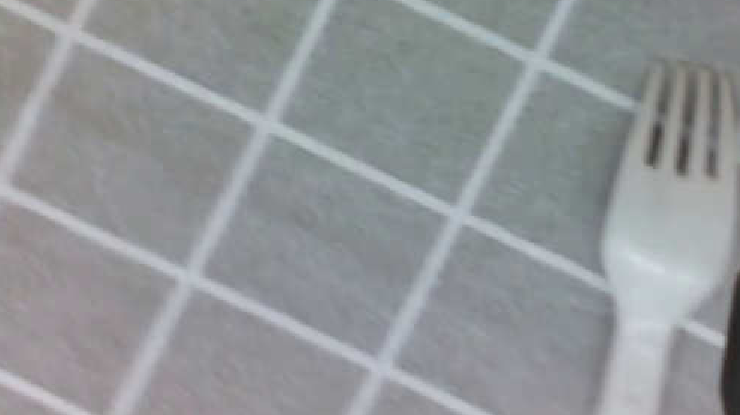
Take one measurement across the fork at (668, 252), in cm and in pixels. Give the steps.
Physical size ~ 2.9 cm
Edge pixels: (602, 242), (729, 262)
Apparent size = sqrt((729 - 602)**2 + (262 - 242)**2) = 129 px
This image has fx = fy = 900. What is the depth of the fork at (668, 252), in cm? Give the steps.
Distance = focal length * physical size / apparent size = 900 * 2.9 / 129 = 20.2 cm
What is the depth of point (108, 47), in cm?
20.4
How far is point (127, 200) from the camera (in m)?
0.205
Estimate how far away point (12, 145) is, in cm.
20.5
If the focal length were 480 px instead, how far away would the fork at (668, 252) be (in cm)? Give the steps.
Distance = focal length * physical size / apparent size = 480 * 2.9 / 129 = 10.8 cm
